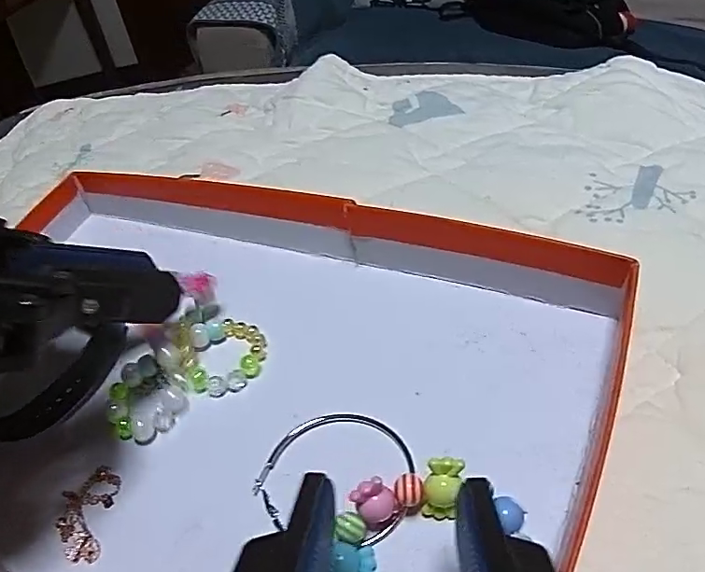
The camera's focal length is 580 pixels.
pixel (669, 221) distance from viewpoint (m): 0.230
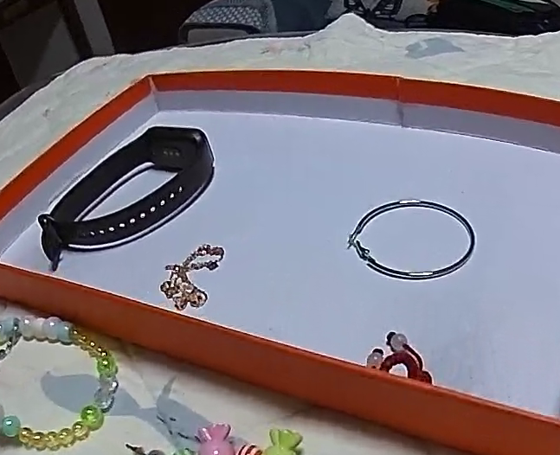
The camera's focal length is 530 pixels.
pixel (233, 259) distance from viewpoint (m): 0.229
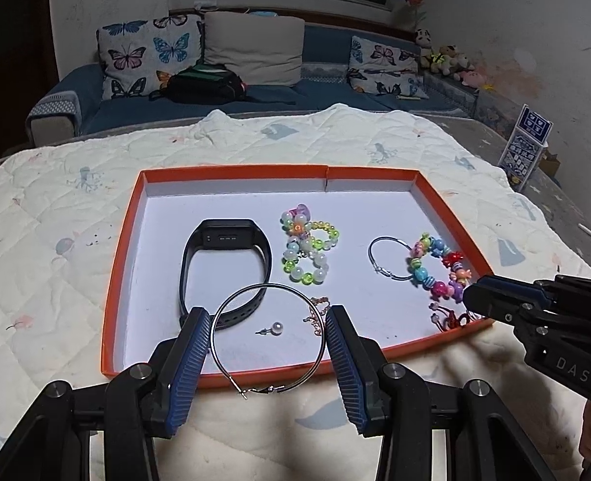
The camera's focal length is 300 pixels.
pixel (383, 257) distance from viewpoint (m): 0.259
